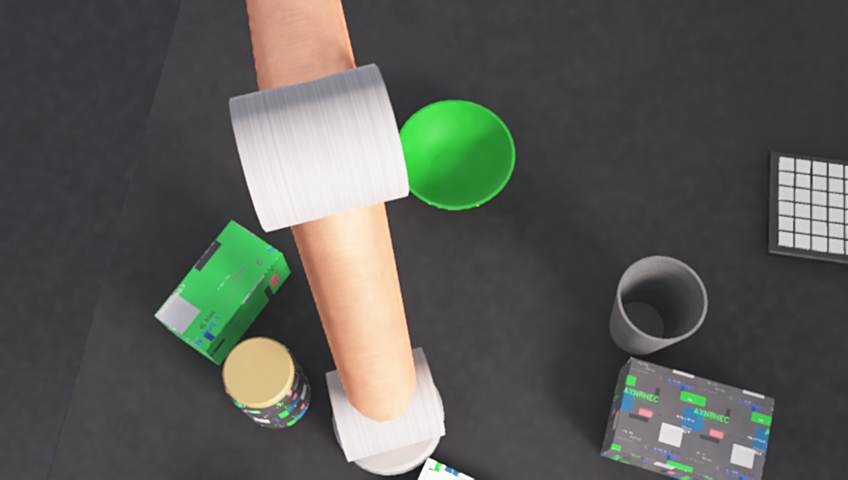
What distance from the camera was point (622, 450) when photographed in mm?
906

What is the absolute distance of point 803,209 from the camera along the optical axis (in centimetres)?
104.2

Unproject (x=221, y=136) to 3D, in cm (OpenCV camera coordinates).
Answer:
(-24.6, -12.6, 109.6)

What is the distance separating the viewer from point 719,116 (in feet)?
3.620

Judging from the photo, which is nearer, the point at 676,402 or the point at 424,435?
the point at 424,435

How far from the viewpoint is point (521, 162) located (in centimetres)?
108.3

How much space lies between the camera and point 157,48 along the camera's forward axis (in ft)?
7.305

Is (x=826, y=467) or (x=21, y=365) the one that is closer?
(x=826, y=467)

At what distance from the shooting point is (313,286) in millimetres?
680

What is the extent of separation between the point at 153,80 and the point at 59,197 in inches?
14.17

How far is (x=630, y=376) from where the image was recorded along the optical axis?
93.2cm

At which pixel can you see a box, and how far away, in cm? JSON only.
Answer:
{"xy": [224, 292], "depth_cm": 95.5}

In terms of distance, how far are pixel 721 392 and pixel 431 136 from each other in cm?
43.6

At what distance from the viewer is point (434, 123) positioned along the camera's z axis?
1.074 m

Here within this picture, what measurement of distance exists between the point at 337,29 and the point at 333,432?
498mm

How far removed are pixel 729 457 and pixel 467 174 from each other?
425 millimetres

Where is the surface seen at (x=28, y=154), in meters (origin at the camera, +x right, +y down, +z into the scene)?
(-0.932, -0.201, 2.127)

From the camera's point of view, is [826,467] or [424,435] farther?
[826,467]

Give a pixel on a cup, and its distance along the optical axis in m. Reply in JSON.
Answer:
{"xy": [657, 305], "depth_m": 1.005}
